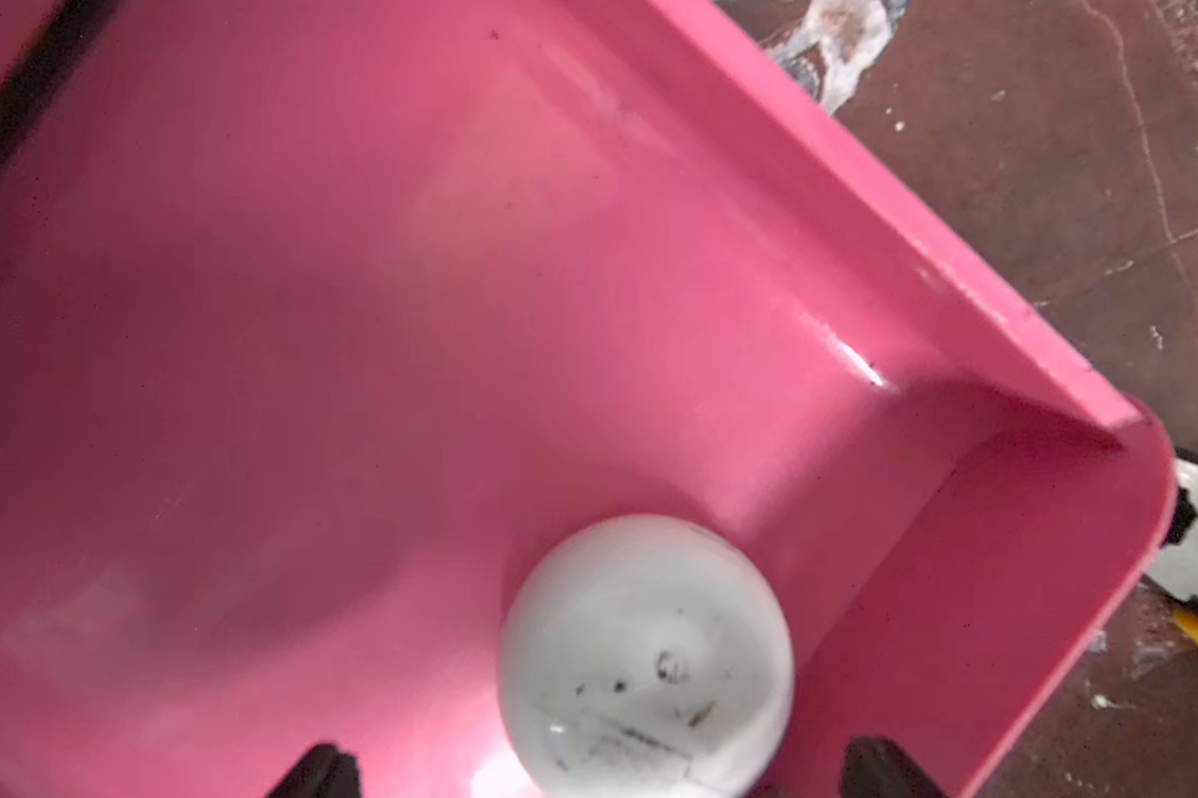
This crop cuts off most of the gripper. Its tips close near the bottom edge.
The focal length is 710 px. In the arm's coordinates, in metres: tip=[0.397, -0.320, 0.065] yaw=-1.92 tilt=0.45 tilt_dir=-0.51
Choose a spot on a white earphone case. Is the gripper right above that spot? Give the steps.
White earphone case: pixel (647, 675)
Spot straight below the gripper: (592, 709)
Error right in the picture ≈ 0.009 m
Error up in the picture ≈ 0.005 m
Picture right, in the arm's axes = (cos(yaw), sin(yaw)) = (cos(-1.92), sin(-1.92)) = (-0.342, -0.940)
Picture up, in the arm's axes = (-sin(yaw), cos(yaw)) = (0.940, -0.342)
Move = error right × picture right + error up × picture up = 0.009 × (-0.342, -0.940) + 0.005 × (0.940, -0.342) = (0.002, -0.010) m
Target = tip + move = (0.397, -0.320) + (0.002, -0.010) = (0.399, -0.330) m
Distance to move = √(0.002² + (-0.010)²) = 0.010 m
Lined up (within 0.02 m)? 0.010 < 0.02, so yes
